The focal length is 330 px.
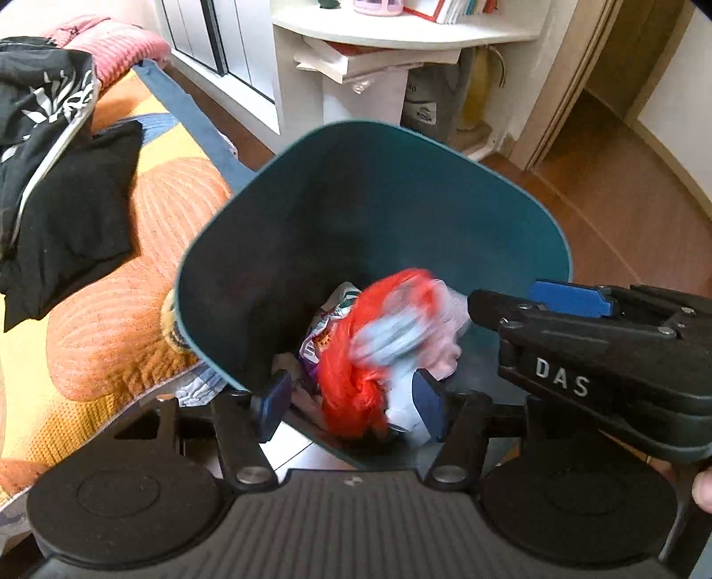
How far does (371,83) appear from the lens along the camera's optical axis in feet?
1.76

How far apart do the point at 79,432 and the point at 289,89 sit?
27.67 inches

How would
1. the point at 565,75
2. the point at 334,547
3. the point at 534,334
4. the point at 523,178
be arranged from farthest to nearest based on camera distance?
the point at 523,178
the point at 565,75
the point at 534,334
the point at 334,547

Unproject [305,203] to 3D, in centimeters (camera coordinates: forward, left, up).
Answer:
(28.5, 4.2, 8.4)

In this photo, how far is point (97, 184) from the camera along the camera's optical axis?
250 mm

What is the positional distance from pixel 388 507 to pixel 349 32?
567 mm

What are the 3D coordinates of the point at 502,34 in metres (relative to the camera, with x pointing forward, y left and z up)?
(0.461, -0.297, 0.524)

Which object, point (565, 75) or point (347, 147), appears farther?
point (565, 75)

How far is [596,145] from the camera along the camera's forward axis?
3.269ft

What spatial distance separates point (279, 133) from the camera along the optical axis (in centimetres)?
75.1

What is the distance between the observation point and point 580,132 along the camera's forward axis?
1.02 meters

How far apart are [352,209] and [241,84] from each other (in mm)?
860

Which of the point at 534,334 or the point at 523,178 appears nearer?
the point at 534,334

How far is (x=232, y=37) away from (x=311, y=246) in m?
0.85

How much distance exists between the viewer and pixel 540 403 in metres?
0.09

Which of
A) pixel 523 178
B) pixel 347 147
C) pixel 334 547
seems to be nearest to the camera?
pixel 334 547

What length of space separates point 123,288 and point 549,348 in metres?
0.31

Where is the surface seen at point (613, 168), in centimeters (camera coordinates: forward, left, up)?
(94.9, -102.7, 51.4)

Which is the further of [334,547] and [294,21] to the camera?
[294,21]

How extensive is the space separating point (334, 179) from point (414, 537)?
28.6 centimetres

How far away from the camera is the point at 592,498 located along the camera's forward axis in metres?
0.04

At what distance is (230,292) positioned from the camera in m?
0.24

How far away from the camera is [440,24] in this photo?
1.437 feet
